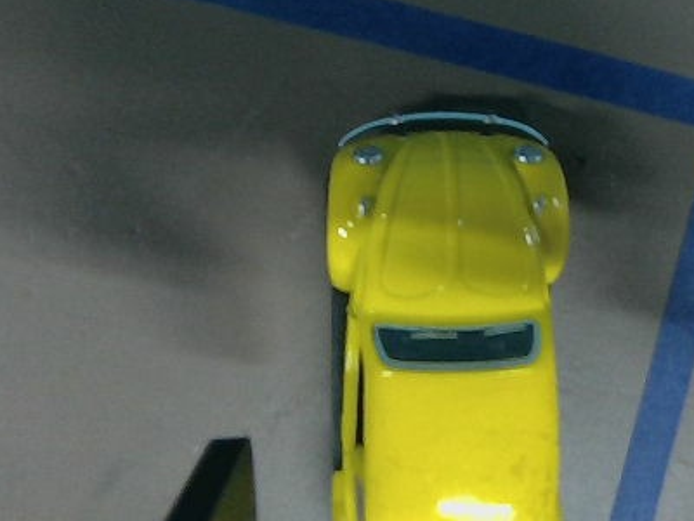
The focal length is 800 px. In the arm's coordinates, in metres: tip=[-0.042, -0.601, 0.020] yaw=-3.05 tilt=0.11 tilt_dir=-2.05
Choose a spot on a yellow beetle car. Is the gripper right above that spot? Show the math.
Yellow beetle car: at (448, 388)
Going straight down, the gripper lands at: (495, 455)
Error right in the picture ≈ -0.010 m
Error up in the picture ≈ 0.019 m
Picture right, in the arm's axes = (cos(yaw), sin(yaw)) = (cos(-3.05), sin(-3.05)) = (-0.996, -0.091)
Picture up, in the arm's axes = (-sin(yaw), cos(yaw)) = (0.091, -0.996)
Move = error right · picture right + error up · picture up = -0.010 · (-0.996, -0.091) + 0.019 · (0.091, -0.996) = (0.012, -0.018) m
New position = tip + move = (-0.042, -0.601) + (0.012, -0.018) = (-0.030, -0.619) m
Distance to move = √(0.012² + (-0.018)²) = 0.022 m
Lined up (within 0.02 m)? 0.022 ≥ 0.02, so no
